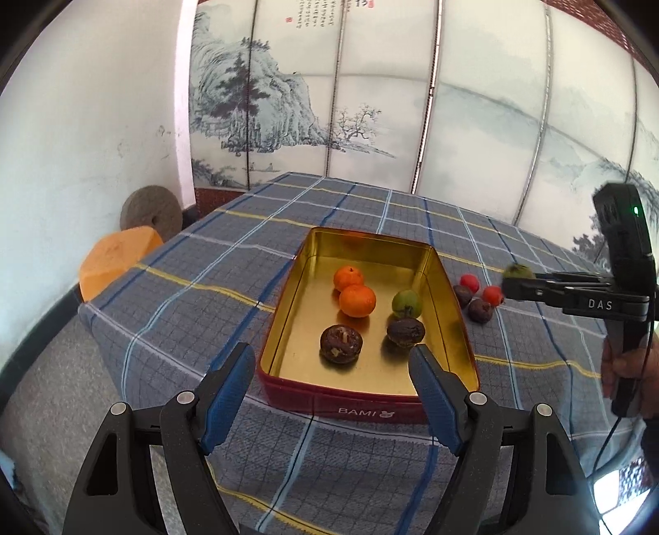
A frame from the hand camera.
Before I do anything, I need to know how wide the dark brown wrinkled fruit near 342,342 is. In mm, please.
Approximately 39 mm.

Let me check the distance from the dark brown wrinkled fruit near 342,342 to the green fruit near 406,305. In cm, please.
Approximately 8.7 cm.

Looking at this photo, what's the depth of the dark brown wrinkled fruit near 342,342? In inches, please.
Approximately 8.8 in.

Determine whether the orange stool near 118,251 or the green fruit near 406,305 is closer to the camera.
The green fruit.

